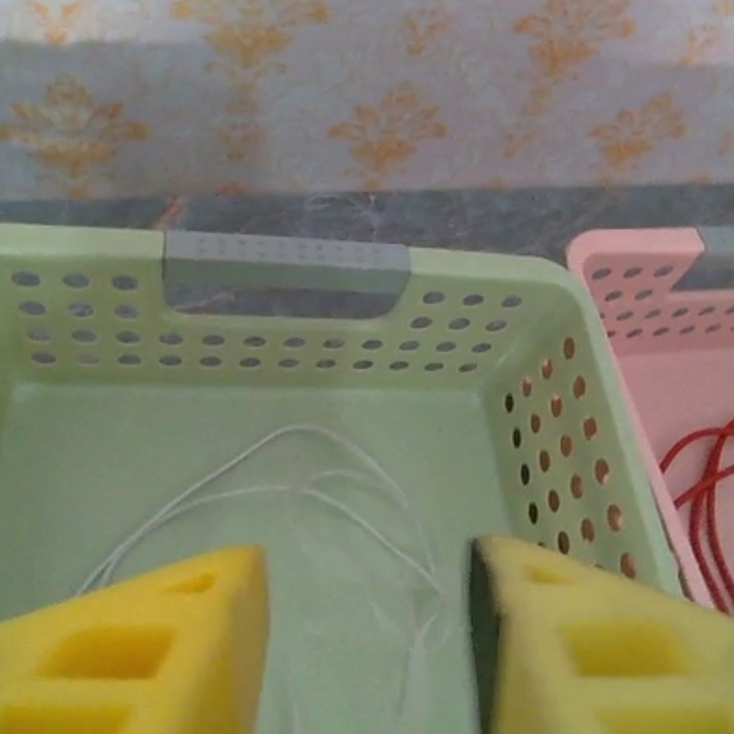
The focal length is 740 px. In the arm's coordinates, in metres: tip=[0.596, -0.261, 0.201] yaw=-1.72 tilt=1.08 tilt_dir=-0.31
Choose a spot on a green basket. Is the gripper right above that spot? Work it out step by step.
Green basket: at (58, 401)
Going straight down, the gripper lands at: (221, 714)
Gap right in the picture ≈ -0.071 m
Gap up in the picture ≈ 0.102 m
Picture right, in the arm's axes = (cos(yaw), sin(yaw)) = (cos(-1.72), sin(-1.72)) = (-0.149, -0.989)
Picture up, in the arm's axes = (-sin(yaw), cos(yaw)) = (0.989, -0.149)
Move = gap right · picture right + gap up · picture up = -0.071 · (-0.149, -0.989) + 0.102 · (0.989, -0.149) = (0.111, 0.055) m
New position = tip + move = (0.596, -0.261) + (0.111, 0.055) = (0.707, -0.206) m
Length of the move = √(0.111² + 0.055²) = 0.124 m
Lined up (within 0.02 m)? 0.124 ≥ 0.02, so no
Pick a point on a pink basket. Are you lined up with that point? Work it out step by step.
Pink basket: at (729, 321)
Going straight down, the gripper lands at: (221, 714)
Gap right in the picture ≈ 0.215 m
Gap up in the picture ≈ 0.163 m
Picture right, in the arm's axes = (cos(yaw), sin(yaw)) = (cos(-1.72), sin(-1.72)) = (-0.149, -0.989)
Picture up, in the arm's axes = (-sin(yaw), cos(yaw)) = (0.989, -0.149)
Move = gap right · picture right + gap up · picture up = 0.215 · (-0.149, -0.989) + 0.163 · (0.989, -0.149) = (0.129, -0.237) m
New position = tip + move = (0.596, -0.261) + (0.129, -0.237) = (0.725, -0.498) m
Length of the move = √(0.129² + (-0.237)²) = 0.270 m
Lined up (within 0.02 m)? 0.270 ≥ 0.02, so no
